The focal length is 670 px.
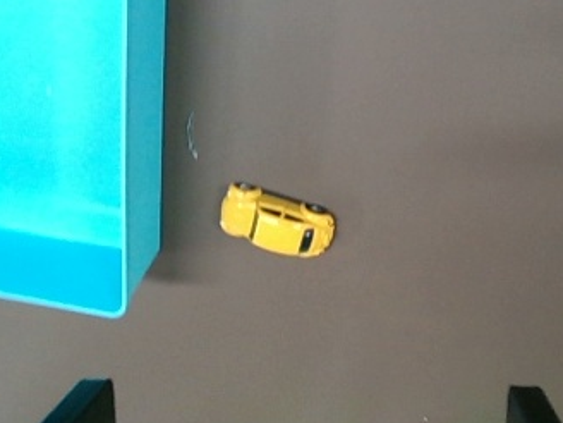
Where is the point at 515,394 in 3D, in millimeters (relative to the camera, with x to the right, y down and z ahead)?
(50, 39, 141)

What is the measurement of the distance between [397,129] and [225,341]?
11.36 inches

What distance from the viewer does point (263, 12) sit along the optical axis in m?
0.565

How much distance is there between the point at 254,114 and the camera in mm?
603

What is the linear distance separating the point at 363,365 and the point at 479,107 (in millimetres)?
290

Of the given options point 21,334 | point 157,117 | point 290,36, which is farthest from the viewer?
point 21,334

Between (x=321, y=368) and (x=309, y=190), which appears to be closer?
(x=309, y=190)

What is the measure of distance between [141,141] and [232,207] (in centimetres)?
10.2

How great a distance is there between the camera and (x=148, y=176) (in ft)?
2.007

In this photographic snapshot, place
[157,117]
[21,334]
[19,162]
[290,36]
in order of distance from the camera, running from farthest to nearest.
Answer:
[21,334]
[19,162]
[157,117]
[290,36]

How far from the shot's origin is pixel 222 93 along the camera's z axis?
602 millimetres

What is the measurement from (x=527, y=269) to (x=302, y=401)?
27.6 centimetres

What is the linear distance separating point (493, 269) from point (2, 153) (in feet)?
1.592

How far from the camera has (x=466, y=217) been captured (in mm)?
599

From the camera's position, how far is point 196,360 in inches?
28.47

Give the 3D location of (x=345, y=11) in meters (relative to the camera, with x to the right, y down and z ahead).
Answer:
(0.054, -0.169, 0.551)

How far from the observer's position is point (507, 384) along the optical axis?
2.160 ft

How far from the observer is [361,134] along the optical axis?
0.590 m

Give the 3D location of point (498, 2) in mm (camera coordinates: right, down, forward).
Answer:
(178, -171, 521)

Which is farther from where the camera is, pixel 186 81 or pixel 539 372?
pixel 539 372

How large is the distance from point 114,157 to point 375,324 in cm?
30.0

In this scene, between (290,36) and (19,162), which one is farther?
(19,162)

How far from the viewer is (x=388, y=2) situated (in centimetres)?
54.0
